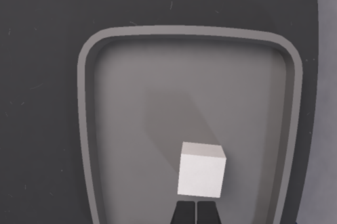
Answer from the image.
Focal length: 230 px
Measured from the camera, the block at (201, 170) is 156 mm away.
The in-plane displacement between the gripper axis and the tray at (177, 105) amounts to 14 mm left and 39 mm up.
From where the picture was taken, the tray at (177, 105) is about 172 mm away.
